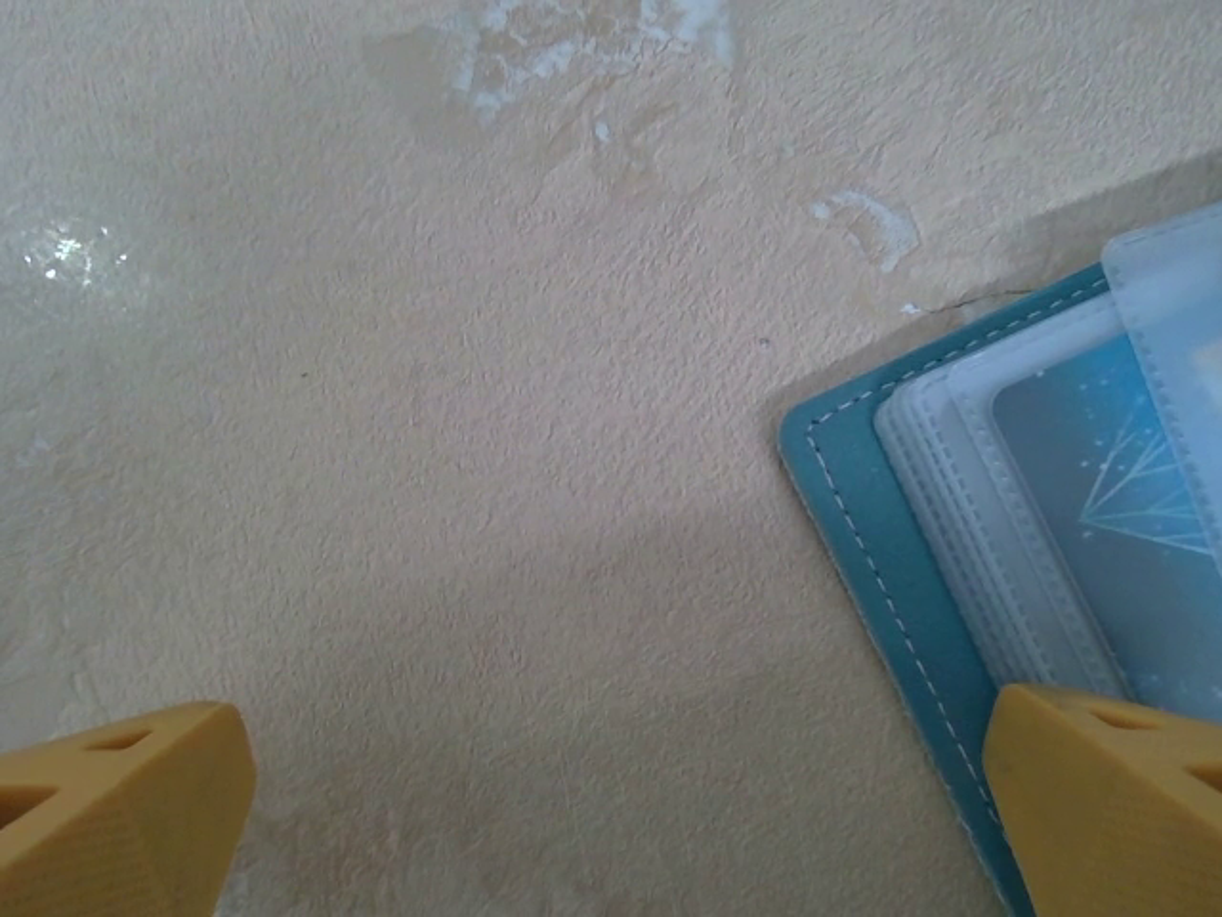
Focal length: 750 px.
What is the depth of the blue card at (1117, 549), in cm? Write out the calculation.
Actual span ≈ 1.7 cm
Endpoints: (1068, 569), (1197, 517)
Span in the image = √((1197 - 1068)² + (569 - 517)²) = 139 px
Distance = focal length × actual span / span in the image = 750 × 1.7 / 139 = 9.2 cm
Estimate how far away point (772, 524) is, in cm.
10.2
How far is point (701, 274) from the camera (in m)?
0.105
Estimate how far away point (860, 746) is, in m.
0.099
